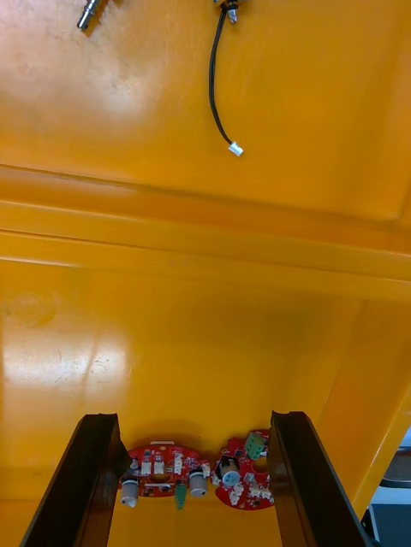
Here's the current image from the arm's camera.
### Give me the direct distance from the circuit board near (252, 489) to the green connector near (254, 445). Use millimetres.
about 54 millimetres

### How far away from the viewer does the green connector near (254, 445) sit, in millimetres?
about 299 millimetres

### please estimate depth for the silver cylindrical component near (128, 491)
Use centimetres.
about 29.1 centimetres

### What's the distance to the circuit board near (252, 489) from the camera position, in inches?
about 12.4 inches

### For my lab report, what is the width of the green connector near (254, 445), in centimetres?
about 1.6 centimetres

